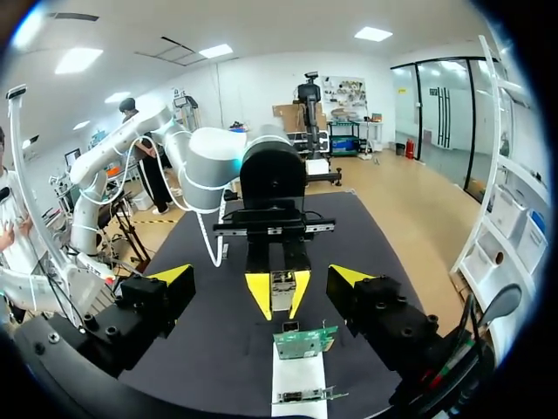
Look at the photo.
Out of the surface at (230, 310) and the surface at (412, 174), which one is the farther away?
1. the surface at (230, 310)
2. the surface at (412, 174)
2.
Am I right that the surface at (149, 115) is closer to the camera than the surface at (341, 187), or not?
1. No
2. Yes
2.
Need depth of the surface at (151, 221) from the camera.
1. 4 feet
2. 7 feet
2.
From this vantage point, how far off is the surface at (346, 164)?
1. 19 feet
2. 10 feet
2.
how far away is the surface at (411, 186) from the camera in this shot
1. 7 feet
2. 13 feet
1.
